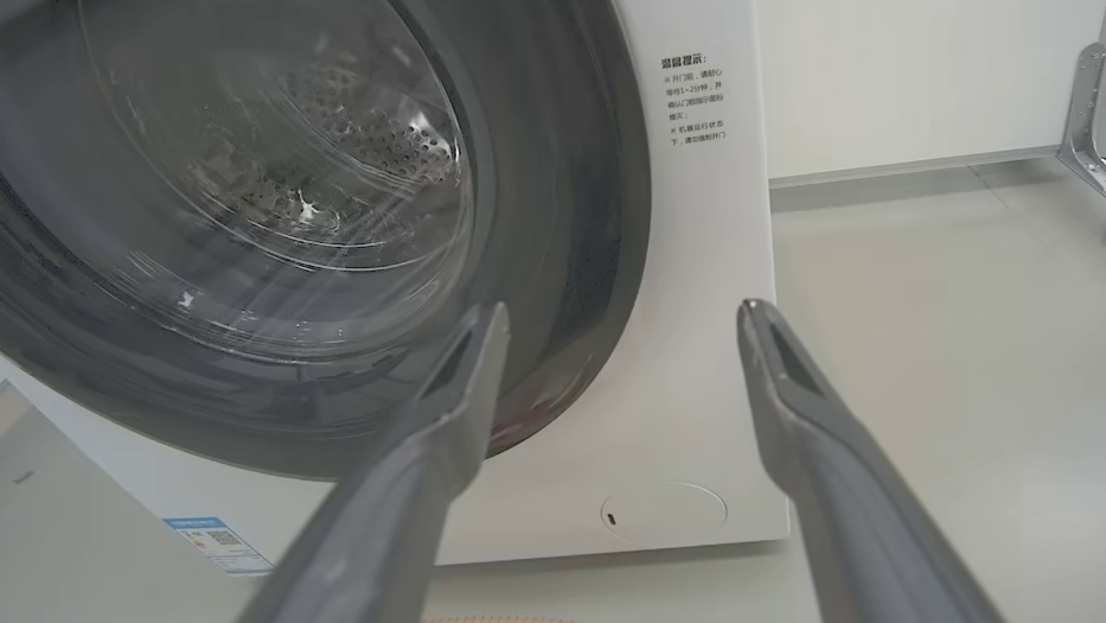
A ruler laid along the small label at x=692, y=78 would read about 4 cm.
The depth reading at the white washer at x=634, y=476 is 45 cm.
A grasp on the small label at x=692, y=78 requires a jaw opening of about 3 cm.
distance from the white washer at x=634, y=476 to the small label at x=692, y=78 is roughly 31 cm
